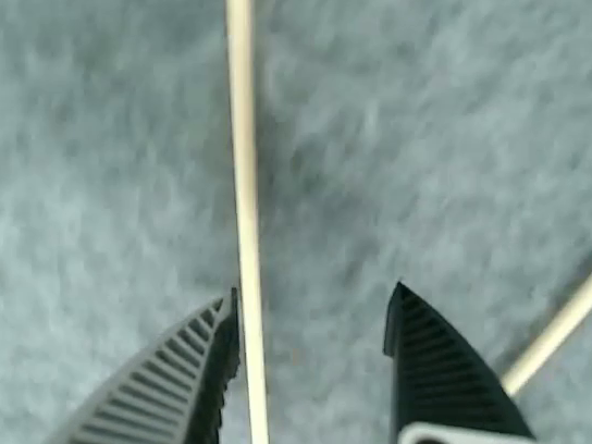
estimated 3D distance, pixel column 121, row 202 to pixel column 512, row 119 (millimeters): 114
Distance (pixel column 417, row 401, pixel column 569, row 249) (millimeters): 85
distance camera to pixel column 417, row 401 (millimeters): 87
d(pixel column 371, row 274, pixel column 293, row 42) (millimeters): 71
pixel column 569, row 249 camera distance (millimeters): 145
depth at pixel column 220, row 114 (millimeters): 140
